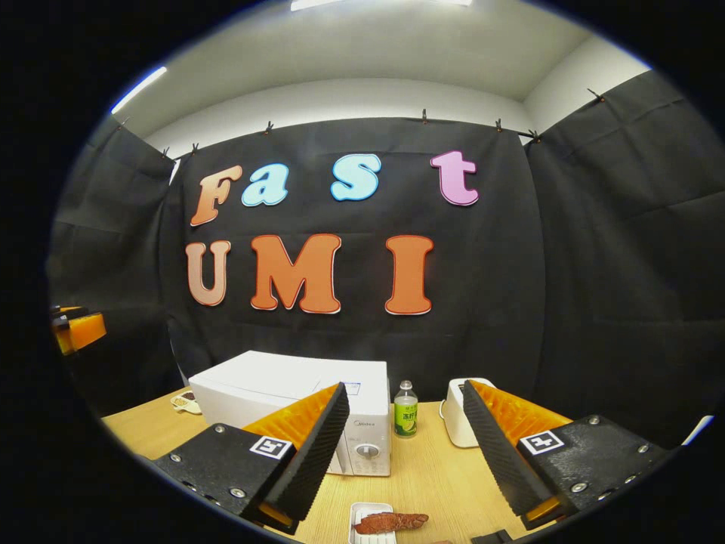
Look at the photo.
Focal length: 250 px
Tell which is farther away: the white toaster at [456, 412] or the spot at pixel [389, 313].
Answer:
the spot at pixel [389, 313]
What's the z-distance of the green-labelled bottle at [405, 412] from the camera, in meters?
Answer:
about 0.489 meters
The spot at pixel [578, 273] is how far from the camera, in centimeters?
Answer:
about 60.8 centimeters
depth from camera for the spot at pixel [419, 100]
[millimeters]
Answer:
about 964 millimeters
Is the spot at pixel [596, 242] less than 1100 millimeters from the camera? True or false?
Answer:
true
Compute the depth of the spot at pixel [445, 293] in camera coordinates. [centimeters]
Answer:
about 78.6 centimeters
